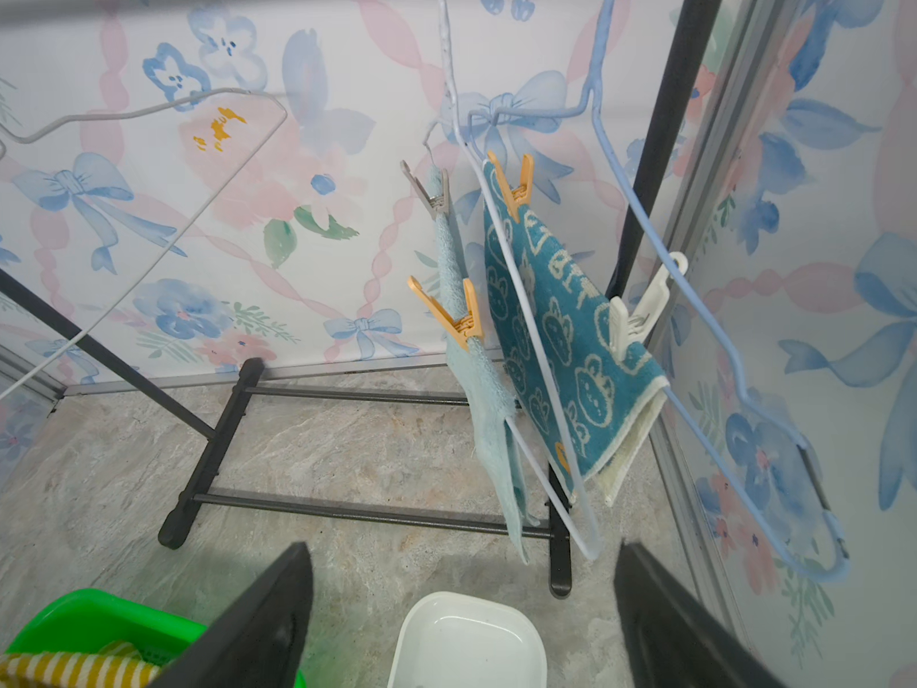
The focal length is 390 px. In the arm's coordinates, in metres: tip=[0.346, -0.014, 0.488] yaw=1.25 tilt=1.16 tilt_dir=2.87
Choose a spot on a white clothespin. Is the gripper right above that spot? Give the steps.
White clothespin: pixel (654, 303)
Going straight down, the gripper lands at: (512, 664)
Offset right in the image ~ 0.098 m
Offset up in the image ~ 0.141 m
Image right, in the arm's axes = (cos(yaw), sin(yaw)) = (cos(1.25), sin(1.25)) = (0.315, 0.949)
Image up, in the arm's axes = (-sin(yaw), cos(yaw)) = (-0.949, 0.315)
Move = offset right * image right + offset up * image up = 0.098 * (0.315, 0.949) + 0.141 * (-0.949, 0.315) = (-0.103, 0.137) m
Target = tip + move = (0.346, -0.014) + (-0.103, 0.137) = (0.243, 0.123) m
Length of the move = sqrt((-0.103)**2 + 0.137**2) = 0.171 m
Lined up (within 0.02 m)? 0.171 >= 0.02, so no
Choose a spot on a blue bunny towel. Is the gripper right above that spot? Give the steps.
Blue bunny towel: pixel (565, 346)
Going straight down, the gripper lands at: (512, 664)
Offset right in the image ~ 0.060 m
Offset up in the image ~ 0.187 m
Image right, in the arm's axes = (cos(yaw), sin(yaw)) = (cos(1.25), sin(1.25)) = (0.315, 0.949)
Image up, in the arm's axes = (-sin(yaw), cos(yaw)) = (-0.949, 0.315)
Move = offset right * image right + offset up * image up = 0.060 * (0.315, 0.949) + 0.187 * (-0.949, 0.315) = (-0.159, 0.116) m
Target = tip + move = (0.346, -0.014) + (-0.159, 0.116) = (0.187, 0.102) m
Length of the move = sqrt((-0.159)**2 + 0.116**2) = 0.197 m
Lined up (within 0.02 m)? 0.197 >= 0.02, so no
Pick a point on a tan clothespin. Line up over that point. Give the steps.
Tan clothespin: pixel (473, 312)
Going straight down, the gripper lands at: (512, 664)
Offset right in the image ~ -0.011 m
Offset up in the image ~ 0.163 m
Image right, in the arm's axes = (cos(yaw), sin(yaw)) = (cos(1.25), sin(1.25)) = (0.315, 0.949)
Image up, in the arm's axes = (-sin(yaw), cos(yaw)) = (-0.949, 0.315)
Move = offset right * image right + offset up * image up = -0.011 * (0.315, 0.949) + 0.163 * (-0.949, 0.315) = (-0.158, 0.041) m
Target = tip + move = (0.346, -0.014) + (-0.158, 0.041) = (0.188, 0.027) m
Length of the move = sqrt((-0.158)**2 + 0.041**2) = 0.163 m
Lined up to begin with (within 0.02 m)? 0.163 >= 0.02, so no
